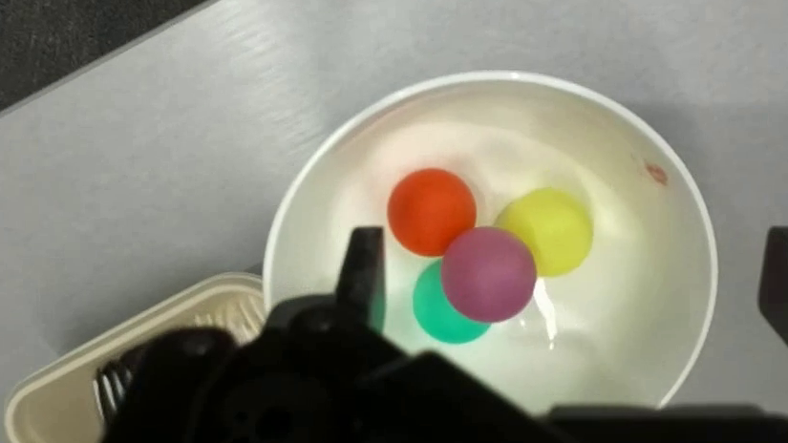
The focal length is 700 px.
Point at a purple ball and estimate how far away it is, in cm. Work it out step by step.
Position in the image: (488, 274)
Edge pixels: (453, 240), (523, 310)
Size in pixels = sqrt((523 - 453)**2 + (310 - 240)**2) = 99 px
Physical size ~ 4.1 cm
Depth = focal length * physical size / size in pixels = 700 * 4.1 / 99 = 29.0 cm
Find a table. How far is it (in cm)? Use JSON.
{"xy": [775, 44], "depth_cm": 32.4}
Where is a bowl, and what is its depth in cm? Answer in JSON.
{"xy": [651, 272], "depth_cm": 31.0}
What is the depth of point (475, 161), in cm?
32.8
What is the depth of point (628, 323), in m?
0.317
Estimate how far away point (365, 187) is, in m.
0.326
